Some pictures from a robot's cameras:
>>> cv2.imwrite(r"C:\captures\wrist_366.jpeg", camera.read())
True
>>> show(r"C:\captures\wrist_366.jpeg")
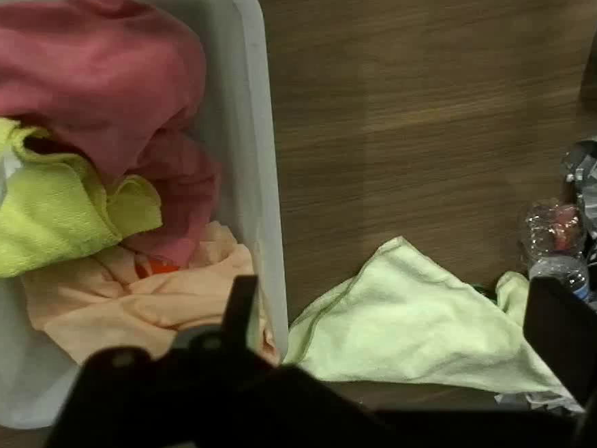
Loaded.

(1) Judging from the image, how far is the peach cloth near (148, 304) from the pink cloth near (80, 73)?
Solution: 20.1 cm
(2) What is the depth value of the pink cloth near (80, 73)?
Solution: 30.3 cm
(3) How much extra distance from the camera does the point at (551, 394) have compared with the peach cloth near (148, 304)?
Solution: 36.3 cm
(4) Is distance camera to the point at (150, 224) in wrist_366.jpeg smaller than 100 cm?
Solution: yes
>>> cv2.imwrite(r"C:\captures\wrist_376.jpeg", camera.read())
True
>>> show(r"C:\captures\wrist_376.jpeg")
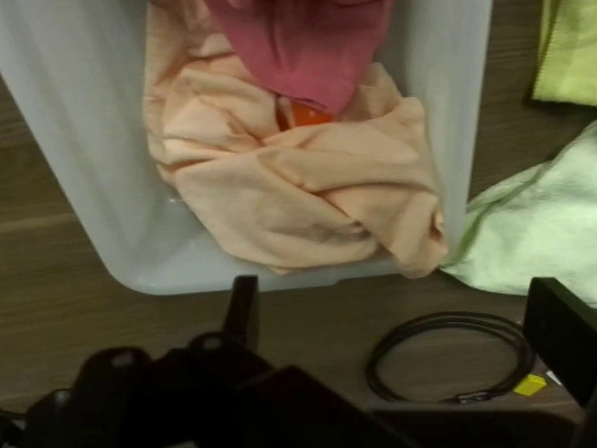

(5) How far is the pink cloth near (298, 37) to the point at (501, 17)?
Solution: 15.0 cm
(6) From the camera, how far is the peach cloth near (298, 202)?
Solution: 33.5 cm
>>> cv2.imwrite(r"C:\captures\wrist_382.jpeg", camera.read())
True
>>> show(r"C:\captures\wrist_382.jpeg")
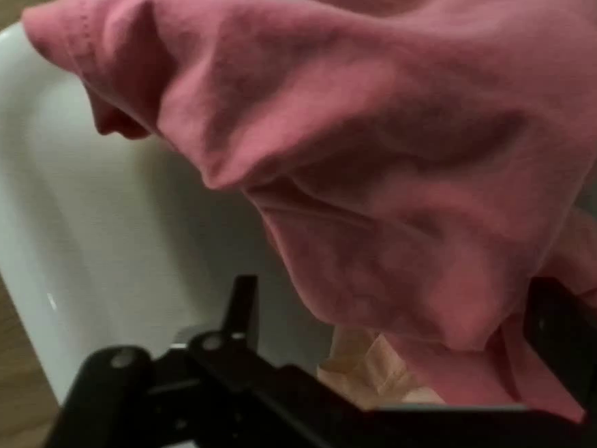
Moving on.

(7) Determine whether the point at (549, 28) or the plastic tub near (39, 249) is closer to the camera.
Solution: the point at (549, 28)
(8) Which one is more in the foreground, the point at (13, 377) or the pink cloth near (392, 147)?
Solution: the pink cloth near (392, 147)
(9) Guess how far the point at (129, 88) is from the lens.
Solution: 13.9 cm
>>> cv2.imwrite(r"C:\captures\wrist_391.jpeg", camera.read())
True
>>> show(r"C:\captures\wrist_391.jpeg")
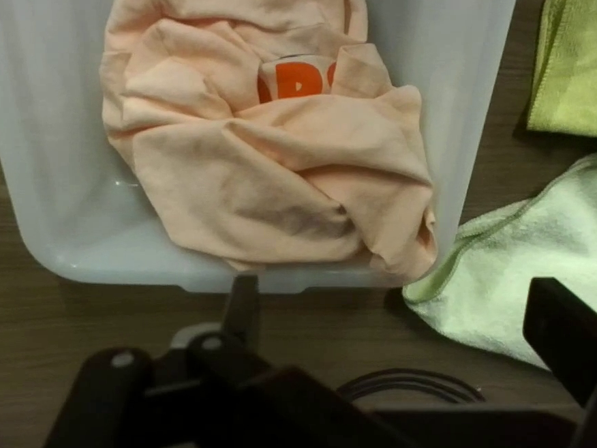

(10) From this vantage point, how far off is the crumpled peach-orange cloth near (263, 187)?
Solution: 29.0 cm
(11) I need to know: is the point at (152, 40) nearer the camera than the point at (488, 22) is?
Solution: no
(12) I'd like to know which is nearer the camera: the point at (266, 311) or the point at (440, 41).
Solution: the point at (440, 41)
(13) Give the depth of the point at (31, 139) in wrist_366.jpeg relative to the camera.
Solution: 32.5 cm
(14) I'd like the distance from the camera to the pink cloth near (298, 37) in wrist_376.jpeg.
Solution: 34.4 cm
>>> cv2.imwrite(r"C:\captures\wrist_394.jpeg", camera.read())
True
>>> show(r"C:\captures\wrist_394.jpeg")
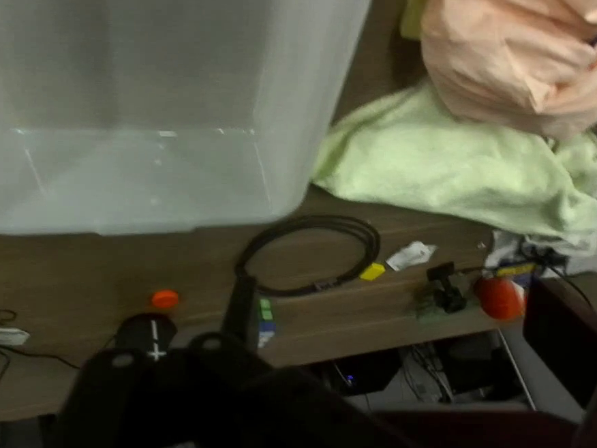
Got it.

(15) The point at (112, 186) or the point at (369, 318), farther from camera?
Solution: the point at (369, 318)
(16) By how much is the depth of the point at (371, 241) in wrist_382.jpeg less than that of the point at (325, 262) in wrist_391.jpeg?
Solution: 14.5 cm
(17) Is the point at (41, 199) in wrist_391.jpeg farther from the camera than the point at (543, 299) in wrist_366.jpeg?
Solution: yes
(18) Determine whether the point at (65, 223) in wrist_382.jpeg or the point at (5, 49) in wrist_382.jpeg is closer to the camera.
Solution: the point at (5, 49) in wrist_382.jpeg
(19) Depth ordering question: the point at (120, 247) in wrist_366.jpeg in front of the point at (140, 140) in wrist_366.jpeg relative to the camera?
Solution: no
